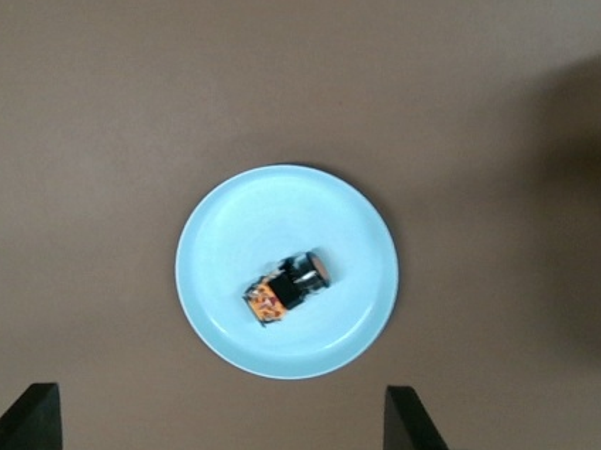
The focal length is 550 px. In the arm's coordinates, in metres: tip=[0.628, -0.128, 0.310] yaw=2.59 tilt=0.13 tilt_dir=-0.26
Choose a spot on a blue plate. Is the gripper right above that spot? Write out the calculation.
Blue plate: at (267, 215)
Where the gripper would land: (289, 236)
Offset right in the picture ≈ -0.019 m
Offset up in the picture ≈ 0.018 m
Picture right, in the arm's axes = (cos(yaw), sin(yaw)) = (cos(2.59), sin(2.59)) = (-0.852, 0.524)
Picture up, in the arm's axes = (-sin(yaw), cos(yaw)) = (-0.524, -0.852)
Move = offset right · picture right + offset up · picture up = -0.019 · (-0.852, 0.524) + 0.018 · (-0.524, -0.852) = (0.007, -0.025) m
New position = tip + move = (0.628, -0.128) + (0.007, -0.025) = (0.635, -0.153) m
Distance to move = √(0.007² + (-0.025)²) = 0.026 m
Lined up (within 0.02 m)? 0.026 ≥ 0.02, so no
